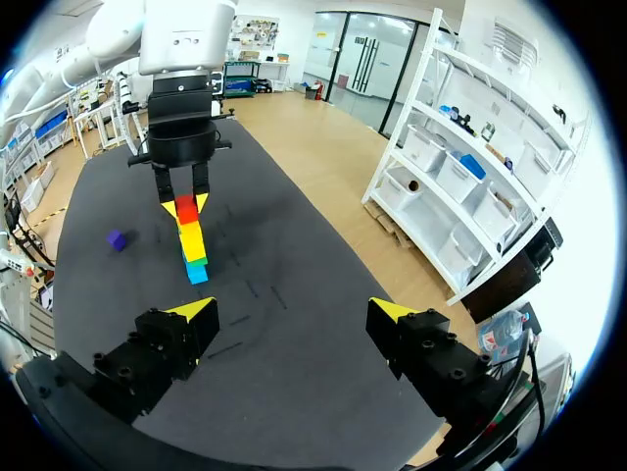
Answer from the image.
How far into the scene is point (x=193, y=355), counting from the camera in meters? Answer: 0.067 meters
Please report the distance between the lens and point (x=154, y=280). [meters] Answer: 0.291 meters
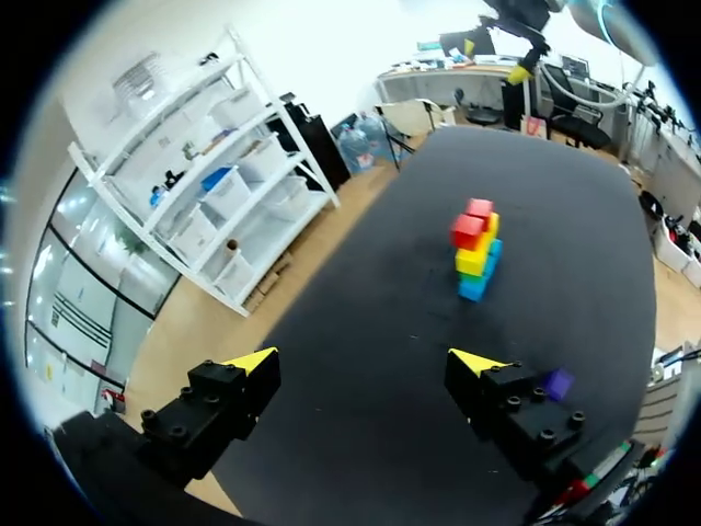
How far into the scene is point (x=220, y=246), counting from the camera in meters? Answer: 1.326 meters
Please report the distance between the lens and point (x=427, y=421). [meters] Answer: 0.241 meters
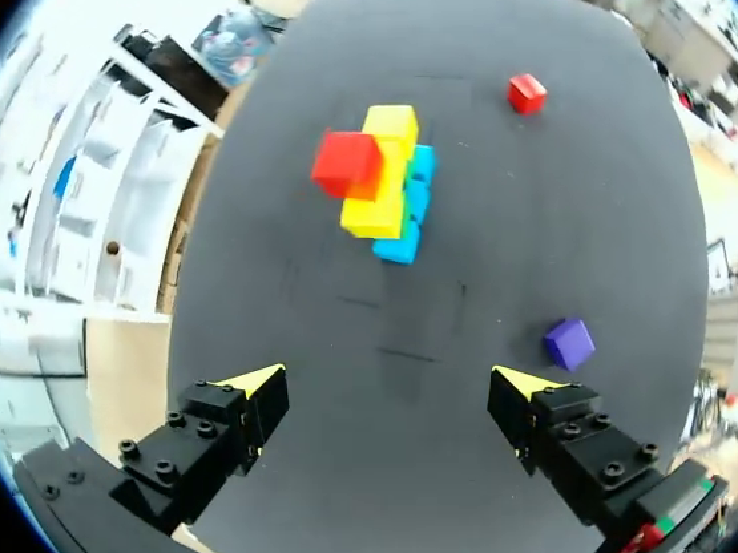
How far into the scene is point (x=165, y=201), counting from the camera in meters? Answer: 1.181 meters
Please report the distance between the lens and point (x=162, y=321). [meters] Answer: 1.212 meters
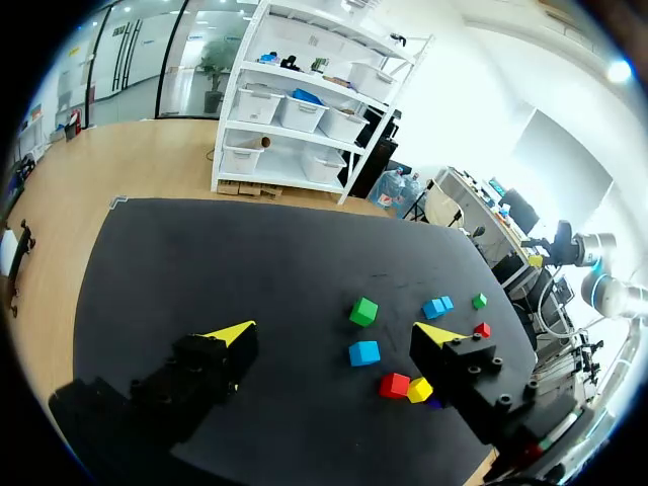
How far into the scene is point (x=260, y=290), counting from the camera in meters? Answer: 0.290 meters
Please report the distance between the lens and point (x=508, y=260). [meters] Answer: 1.912 meters
